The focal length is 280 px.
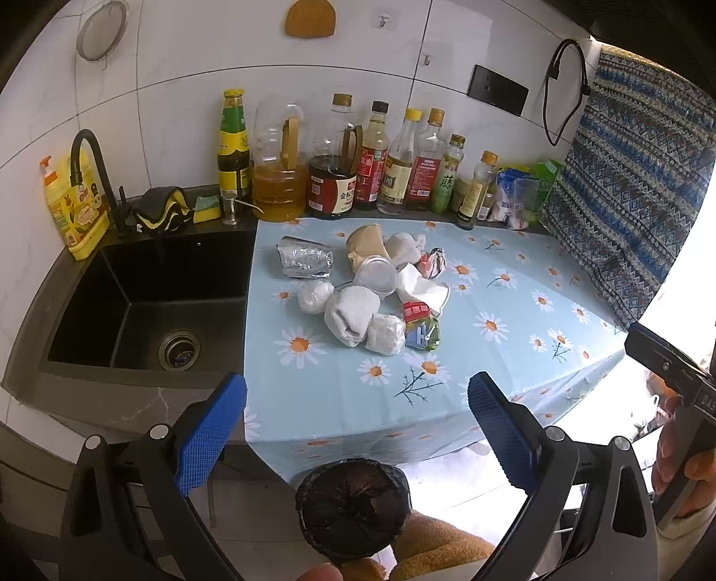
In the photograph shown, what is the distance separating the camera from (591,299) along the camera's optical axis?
0.54m

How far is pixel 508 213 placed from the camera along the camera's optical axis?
0.67 m

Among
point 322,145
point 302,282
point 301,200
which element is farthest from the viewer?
point 301,200

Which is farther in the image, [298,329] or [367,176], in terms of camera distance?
[367,176]

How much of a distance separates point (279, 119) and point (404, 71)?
0.28 meters

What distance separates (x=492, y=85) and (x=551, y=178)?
0.36 m

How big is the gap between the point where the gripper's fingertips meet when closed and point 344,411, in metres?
0.20

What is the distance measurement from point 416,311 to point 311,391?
175 mm

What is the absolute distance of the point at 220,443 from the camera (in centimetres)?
8.0

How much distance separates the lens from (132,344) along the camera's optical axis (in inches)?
18.93

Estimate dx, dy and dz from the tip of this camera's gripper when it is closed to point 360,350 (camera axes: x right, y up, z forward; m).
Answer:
(0.001, -0.034, 0.231)

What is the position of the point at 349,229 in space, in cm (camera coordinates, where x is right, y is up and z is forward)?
(-2.0, 14.1, 54.8)

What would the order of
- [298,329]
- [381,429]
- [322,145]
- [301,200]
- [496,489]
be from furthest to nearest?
[496,489], [301,200], [322,145], [298,329], [381,429]

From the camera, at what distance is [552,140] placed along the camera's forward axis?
55.7cm

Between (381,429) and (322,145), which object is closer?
(381,429)

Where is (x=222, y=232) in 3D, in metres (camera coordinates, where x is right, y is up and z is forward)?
(-0.272, 0.132, 0.492)

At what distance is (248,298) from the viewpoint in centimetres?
38.9

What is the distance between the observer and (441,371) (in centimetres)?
35.6

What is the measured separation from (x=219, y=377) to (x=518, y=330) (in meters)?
0.47

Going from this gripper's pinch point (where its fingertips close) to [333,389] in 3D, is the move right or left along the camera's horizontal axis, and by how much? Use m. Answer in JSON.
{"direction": "left", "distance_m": 0.031}

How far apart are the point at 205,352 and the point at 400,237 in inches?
18.21

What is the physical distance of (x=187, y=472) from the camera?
2.25 inches

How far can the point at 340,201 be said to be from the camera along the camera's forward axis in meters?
0.53

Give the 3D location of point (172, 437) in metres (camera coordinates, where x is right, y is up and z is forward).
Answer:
(-0.057, -0.043, 0.063)

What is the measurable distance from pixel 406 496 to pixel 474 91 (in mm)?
933

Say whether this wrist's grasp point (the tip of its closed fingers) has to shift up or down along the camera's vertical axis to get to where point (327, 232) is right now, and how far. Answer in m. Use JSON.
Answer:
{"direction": "up", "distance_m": 0.166}

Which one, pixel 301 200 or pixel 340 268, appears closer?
pixel 340 268
